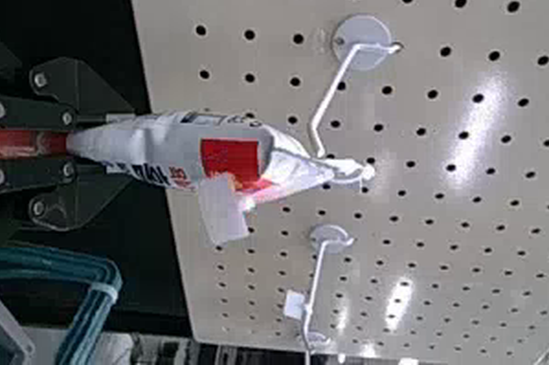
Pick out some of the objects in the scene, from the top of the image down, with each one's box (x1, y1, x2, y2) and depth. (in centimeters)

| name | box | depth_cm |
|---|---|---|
| white metal hook | [308, 15, 404, 158] | 22.8 |
| white metal hook | [286, 224, 354, 365] | 33.5 |

